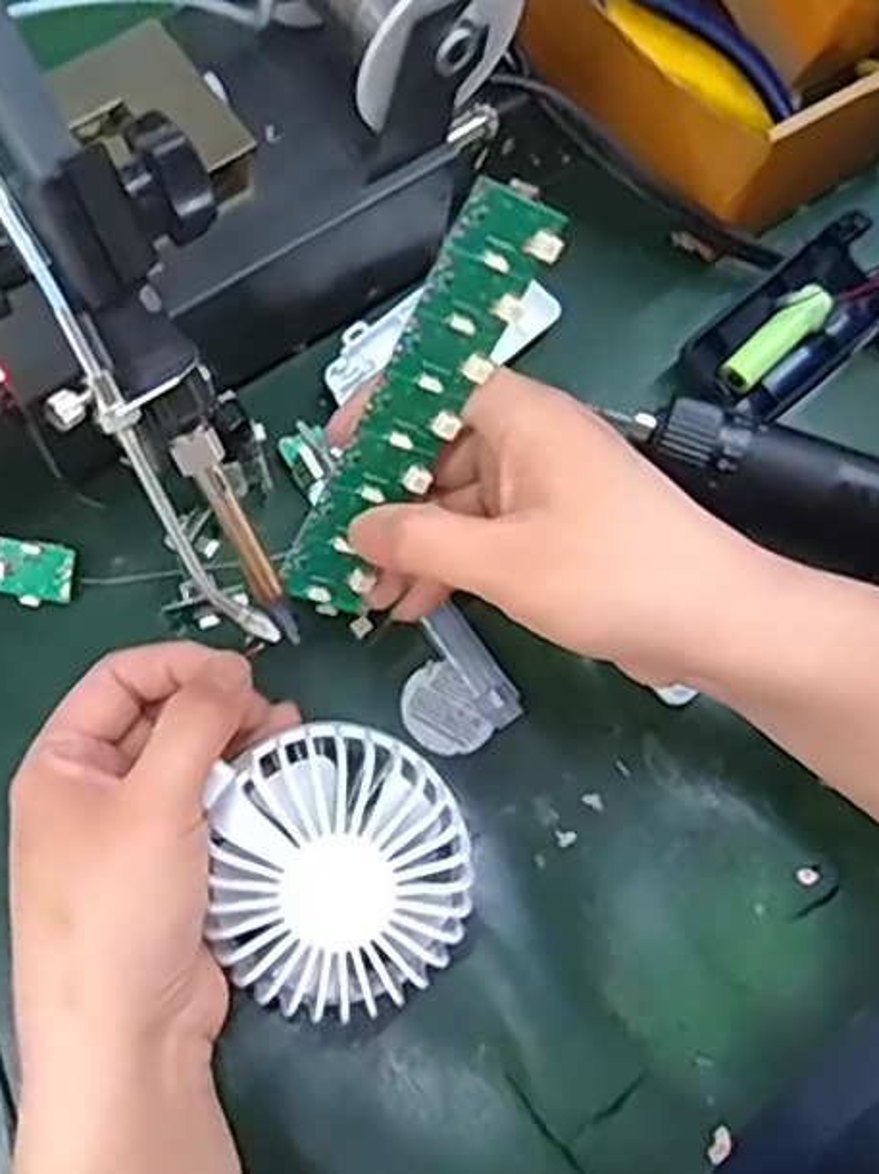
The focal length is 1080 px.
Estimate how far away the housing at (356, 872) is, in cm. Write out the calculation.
Edge pixels: (343, 721), (343, 1023)
Real span ≈ 9.0 cm
Apparent span = 1023 − 721 = 302 px
Distance from the camera = focal length × real span ÷ apparent span = 1080 × 9.0 ÷ 302 = 32.2 cm
